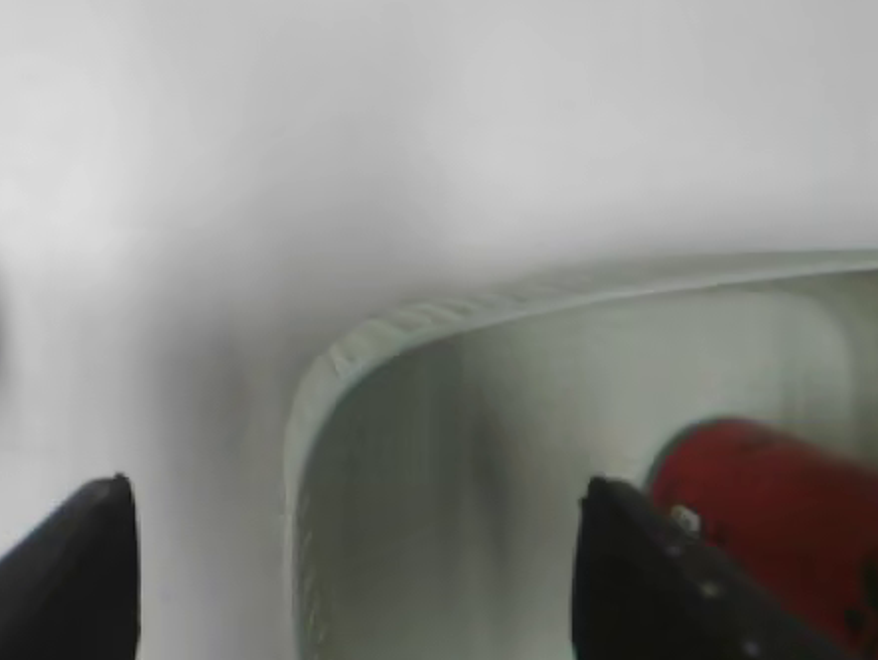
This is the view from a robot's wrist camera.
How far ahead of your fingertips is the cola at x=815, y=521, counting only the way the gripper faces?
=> 9.4 cm
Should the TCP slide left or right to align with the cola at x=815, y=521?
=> Right
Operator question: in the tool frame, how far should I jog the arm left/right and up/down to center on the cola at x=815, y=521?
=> Right 10.8 cm; down 5.9 cm
